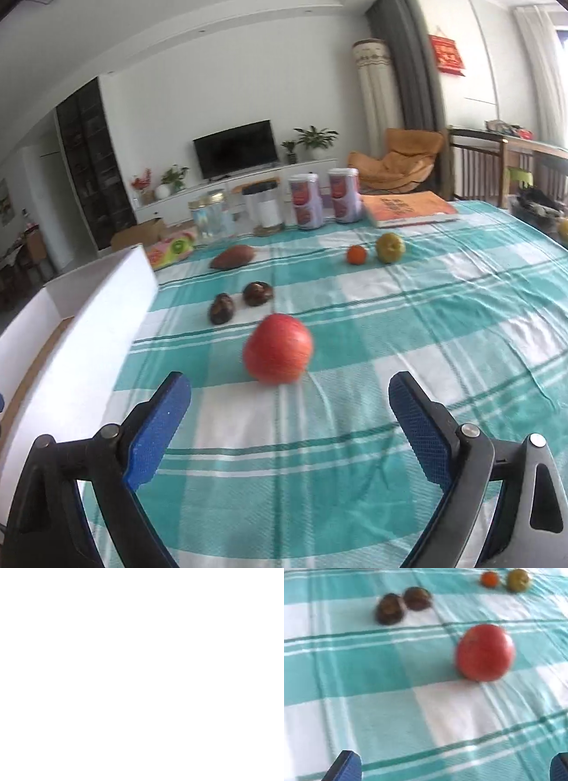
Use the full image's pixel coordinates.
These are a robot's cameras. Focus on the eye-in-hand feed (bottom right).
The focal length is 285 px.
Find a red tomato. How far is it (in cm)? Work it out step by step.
Pixel: (485, 653)
Opposite edges: (455, 653), (515, 653)
Apparent size = 515 - 455 = 60 px
Real size ≈ 6.7 cm
Distance from the camera = focal length * real size / apparent size = 285 * 6.7 / 60 = 31.8 cm
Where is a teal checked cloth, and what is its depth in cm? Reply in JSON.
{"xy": [411, 723], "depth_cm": 27.8}
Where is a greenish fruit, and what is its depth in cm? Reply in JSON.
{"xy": [518, 579], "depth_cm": 49.9}
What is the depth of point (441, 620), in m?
0.399
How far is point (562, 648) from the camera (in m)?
0.443
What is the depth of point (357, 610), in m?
0.368
